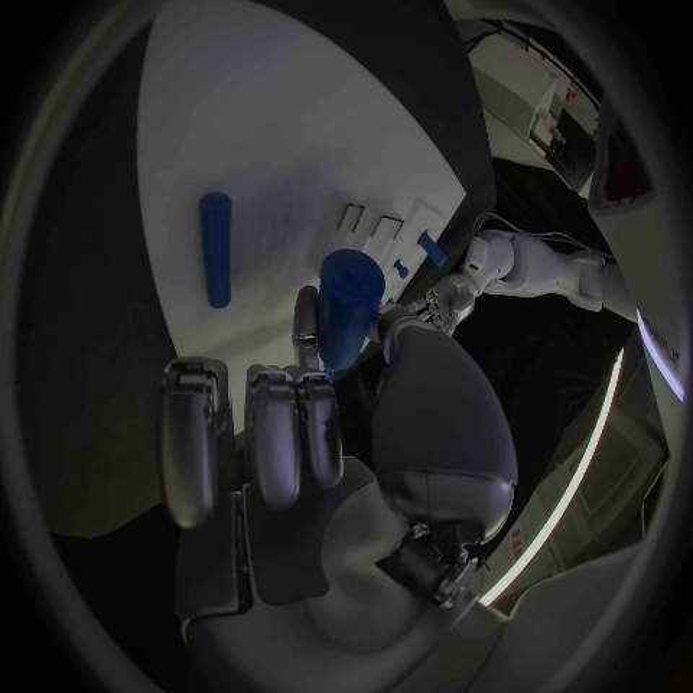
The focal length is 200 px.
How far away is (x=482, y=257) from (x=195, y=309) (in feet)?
1.475

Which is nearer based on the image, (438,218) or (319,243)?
(319,243)

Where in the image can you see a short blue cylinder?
(345, 309)

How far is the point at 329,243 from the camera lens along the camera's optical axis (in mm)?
141

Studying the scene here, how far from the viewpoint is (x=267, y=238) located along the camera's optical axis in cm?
11.0

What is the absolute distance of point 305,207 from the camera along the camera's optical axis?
11.2cm

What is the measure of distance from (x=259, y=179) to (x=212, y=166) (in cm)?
2.5

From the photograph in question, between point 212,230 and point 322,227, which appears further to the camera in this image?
point 322,227

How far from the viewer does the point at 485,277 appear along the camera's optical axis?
32.4 centimetres

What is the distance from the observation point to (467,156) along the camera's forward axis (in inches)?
7.25

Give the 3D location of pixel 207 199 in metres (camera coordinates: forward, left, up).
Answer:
(0.067, 0.062, 0.054)

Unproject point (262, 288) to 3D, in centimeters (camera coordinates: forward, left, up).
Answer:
(13.4, 5.9, 3.4)

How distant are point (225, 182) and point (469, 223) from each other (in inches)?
20.95

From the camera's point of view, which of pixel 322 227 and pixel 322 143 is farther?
pixel 322 227

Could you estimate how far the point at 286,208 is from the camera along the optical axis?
0.104 m

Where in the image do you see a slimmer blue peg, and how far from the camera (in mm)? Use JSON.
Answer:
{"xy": [215, 250], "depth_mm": 79}

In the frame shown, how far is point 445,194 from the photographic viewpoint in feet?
0.708

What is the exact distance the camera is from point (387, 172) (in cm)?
13.3

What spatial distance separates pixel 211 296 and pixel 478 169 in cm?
40.0
